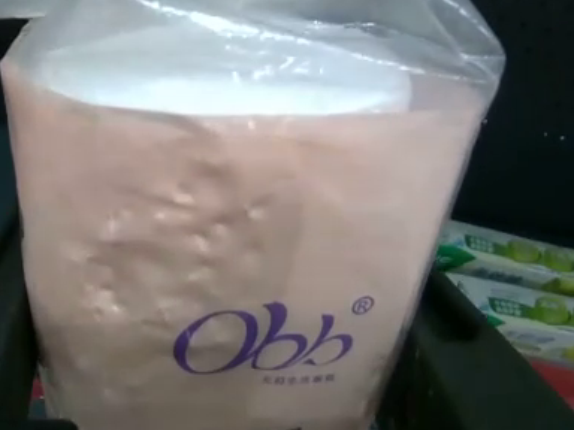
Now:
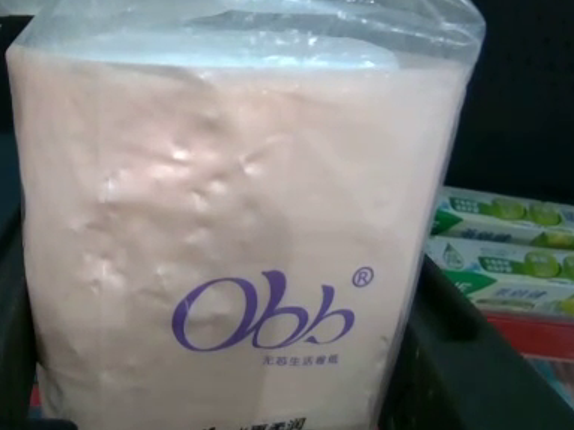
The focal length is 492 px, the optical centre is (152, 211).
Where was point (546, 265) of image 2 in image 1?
[556, 311]
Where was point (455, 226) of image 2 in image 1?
[467, 263]
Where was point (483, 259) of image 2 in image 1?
[493, 299]
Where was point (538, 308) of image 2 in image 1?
[544, 353]
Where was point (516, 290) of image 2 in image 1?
[523, 333]
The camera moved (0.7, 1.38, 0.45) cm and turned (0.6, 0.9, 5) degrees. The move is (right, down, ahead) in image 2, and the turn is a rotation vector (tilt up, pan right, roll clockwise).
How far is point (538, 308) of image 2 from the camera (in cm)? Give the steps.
Match in image 1: (544, 353)
Lens distortion: small
Without the rotation = (544, 353) rotated by (-0.6, -0.9, -5) degrees = (543, 323)
Disparity in y = 323 - 308 = 15 px
Pixels from centre = 323 - 211 = 112 px
Depth = (focal length * move down - pixels from centre * move ahead) / disparity = (492 * 1.38 - 112 * 0.45) / 15 = (678.96 - 50.4) / 15 = 628.56 / 15 = 41.9 cm
